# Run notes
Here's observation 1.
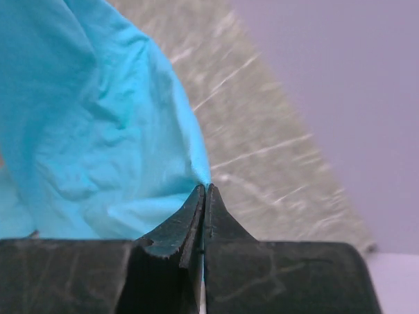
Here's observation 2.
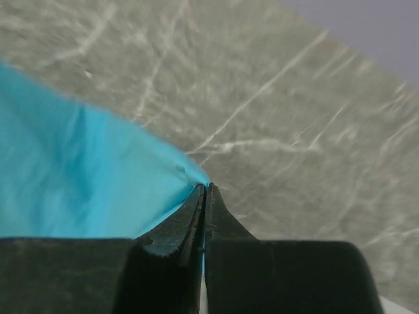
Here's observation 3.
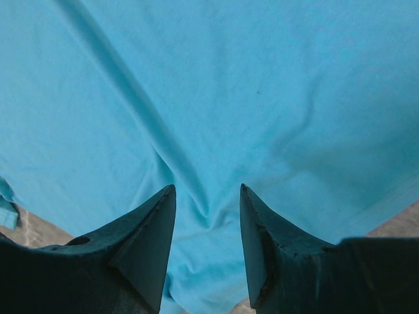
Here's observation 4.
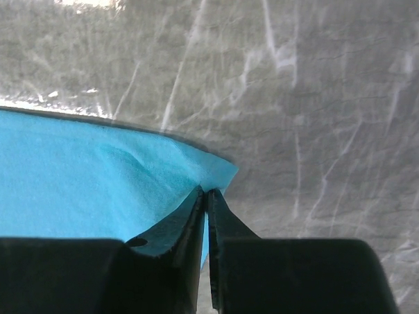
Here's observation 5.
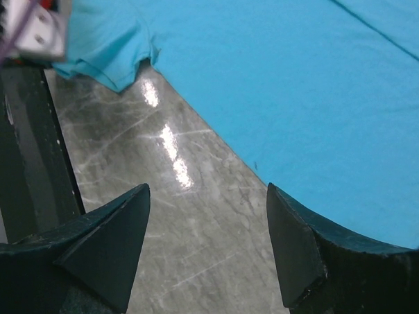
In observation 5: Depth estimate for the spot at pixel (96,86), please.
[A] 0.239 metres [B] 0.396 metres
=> B
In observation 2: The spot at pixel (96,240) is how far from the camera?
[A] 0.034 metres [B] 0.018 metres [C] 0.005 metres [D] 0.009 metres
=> A
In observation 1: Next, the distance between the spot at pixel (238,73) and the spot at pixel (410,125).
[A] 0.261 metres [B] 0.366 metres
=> B
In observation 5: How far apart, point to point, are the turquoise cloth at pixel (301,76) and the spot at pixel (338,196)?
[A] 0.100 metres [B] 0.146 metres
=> B
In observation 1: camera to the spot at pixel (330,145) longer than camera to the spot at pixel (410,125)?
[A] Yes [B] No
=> A
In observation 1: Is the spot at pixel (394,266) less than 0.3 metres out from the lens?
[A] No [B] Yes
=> A
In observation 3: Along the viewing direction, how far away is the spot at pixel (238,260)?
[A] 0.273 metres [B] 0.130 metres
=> A
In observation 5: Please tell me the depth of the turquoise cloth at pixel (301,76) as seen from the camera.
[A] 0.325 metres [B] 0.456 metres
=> A
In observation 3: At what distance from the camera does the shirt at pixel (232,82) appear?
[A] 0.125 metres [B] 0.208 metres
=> B
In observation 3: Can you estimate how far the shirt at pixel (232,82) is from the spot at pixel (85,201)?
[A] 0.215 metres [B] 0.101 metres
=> A
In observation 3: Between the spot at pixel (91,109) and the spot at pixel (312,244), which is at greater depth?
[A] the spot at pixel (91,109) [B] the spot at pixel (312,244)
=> A
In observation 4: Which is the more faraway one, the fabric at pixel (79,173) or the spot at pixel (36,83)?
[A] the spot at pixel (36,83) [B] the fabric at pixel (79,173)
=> B
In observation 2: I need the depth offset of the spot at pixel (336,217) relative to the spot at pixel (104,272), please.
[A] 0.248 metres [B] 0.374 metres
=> B
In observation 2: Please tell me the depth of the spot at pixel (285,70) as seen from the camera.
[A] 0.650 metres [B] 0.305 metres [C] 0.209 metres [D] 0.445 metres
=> D
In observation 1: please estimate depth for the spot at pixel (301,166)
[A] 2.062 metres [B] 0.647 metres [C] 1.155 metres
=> B
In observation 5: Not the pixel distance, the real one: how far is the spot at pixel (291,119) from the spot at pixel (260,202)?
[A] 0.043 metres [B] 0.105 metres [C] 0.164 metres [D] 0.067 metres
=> B
